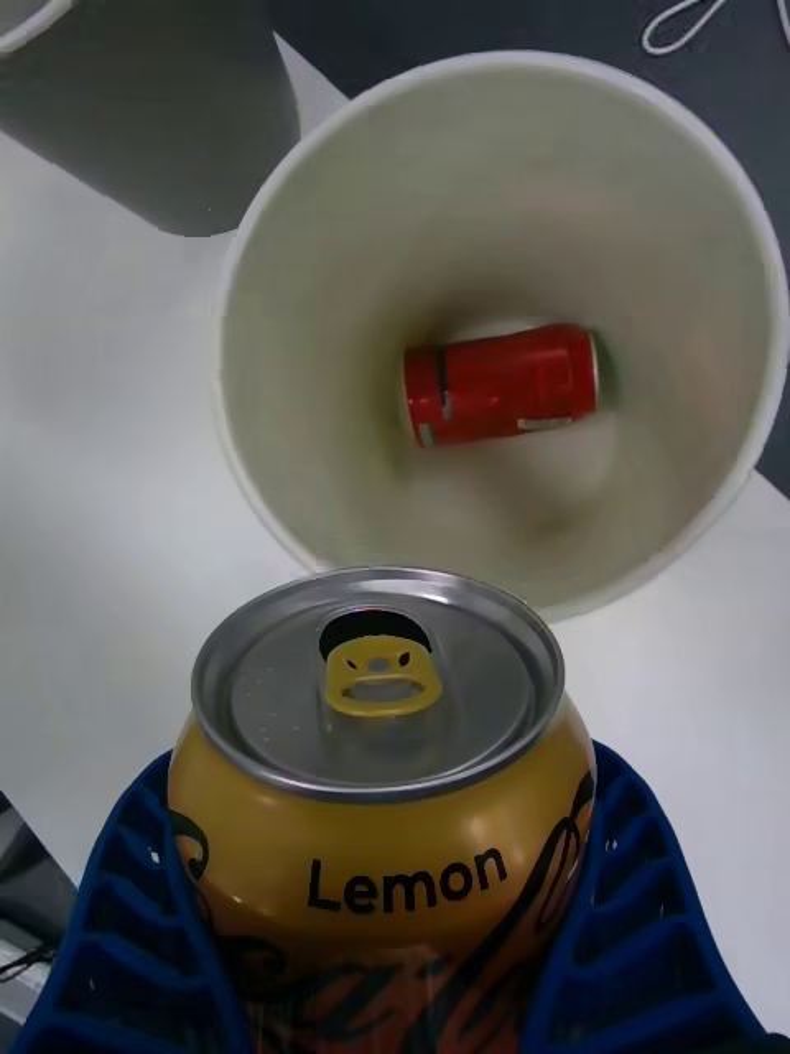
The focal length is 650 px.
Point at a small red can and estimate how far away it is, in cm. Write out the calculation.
Location: (502, 384)
Opposite edges: (404, 402), (607, 367)
Size in pixels = √((607 - 404)² + (402 - 367)²) = 206 px
Actual size ≈ 13.6 cm
Depth = focal length · actual size / size in pixels = 650 · 13.6 / 206 = 42.9 cm
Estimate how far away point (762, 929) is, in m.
0.41
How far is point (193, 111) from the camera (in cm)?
36.7
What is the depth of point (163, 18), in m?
0.31
